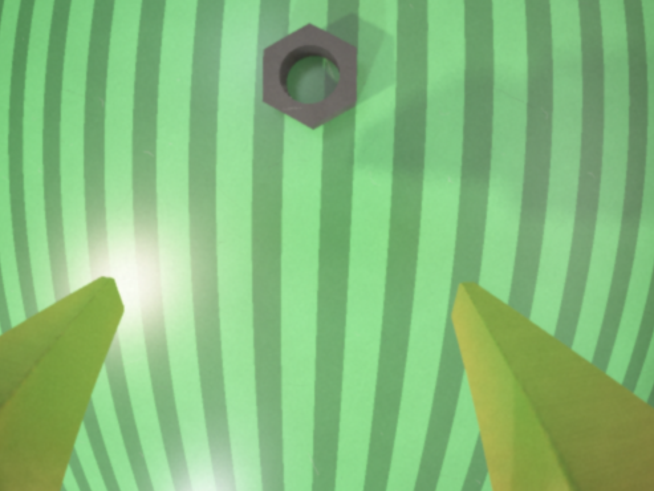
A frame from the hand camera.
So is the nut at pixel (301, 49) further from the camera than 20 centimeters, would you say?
no
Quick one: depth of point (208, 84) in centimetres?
about 15 centimeters
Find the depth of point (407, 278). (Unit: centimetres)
about 16 centimeters
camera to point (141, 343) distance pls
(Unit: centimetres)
about 17 centimeters
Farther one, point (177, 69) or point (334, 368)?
point (334, 368)
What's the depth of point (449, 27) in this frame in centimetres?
about 13 centimeters
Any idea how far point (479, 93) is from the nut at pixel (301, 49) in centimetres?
about 7 centimeters
